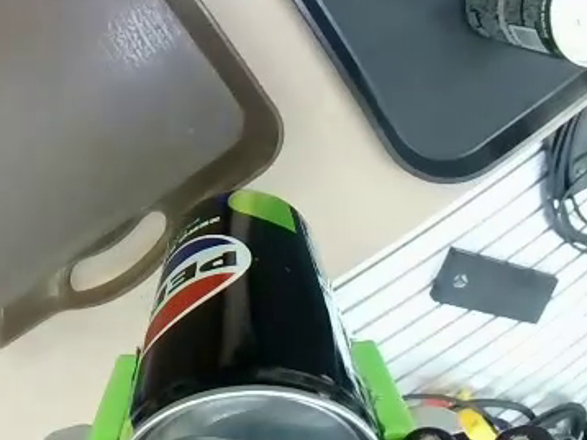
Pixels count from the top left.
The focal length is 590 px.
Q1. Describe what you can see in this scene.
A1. A gripper with bright green fingers holds a black Pepsi can above a pale surface. A brown tray with a handle opening is on the left, and a dark tray with a white-ended container on it is at the top right. On the right, a small dark rectangular object and several cables lie on a white ridged surface.

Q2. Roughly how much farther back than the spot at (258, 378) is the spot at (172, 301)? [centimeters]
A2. 3.7 centimeters

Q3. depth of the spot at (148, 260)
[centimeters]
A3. 38.4 centimeters

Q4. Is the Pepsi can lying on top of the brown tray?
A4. No, the Pepsi can is held between the green gripper fingers.

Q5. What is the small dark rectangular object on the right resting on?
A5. It is resting on a white ridged surface.

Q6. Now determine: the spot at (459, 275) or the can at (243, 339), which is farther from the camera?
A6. The spot at (459, 275)

